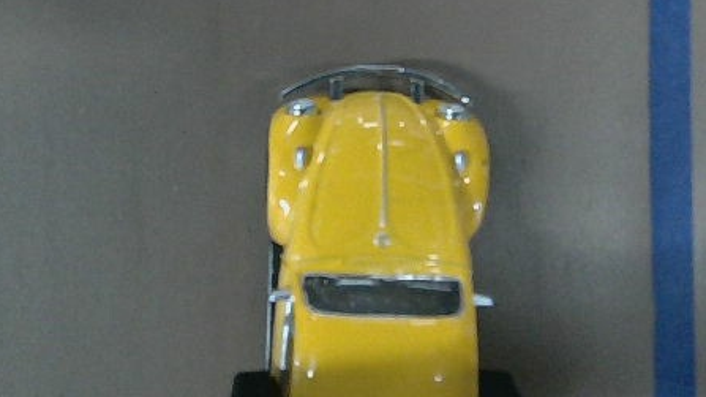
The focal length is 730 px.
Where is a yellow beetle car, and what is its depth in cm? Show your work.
Location: (376, 184)
Opposite edges: (270, 294), (473, 294)
Apparent size = 473 - 270 = 203 px
True size ≈ 4.0 cm
Distance = focal length * true size / apparent size = 730 * 4.0 / 203 = 14.4 cm
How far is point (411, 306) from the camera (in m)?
0.137
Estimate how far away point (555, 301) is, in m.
0.183
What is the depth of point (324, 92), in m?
0.181
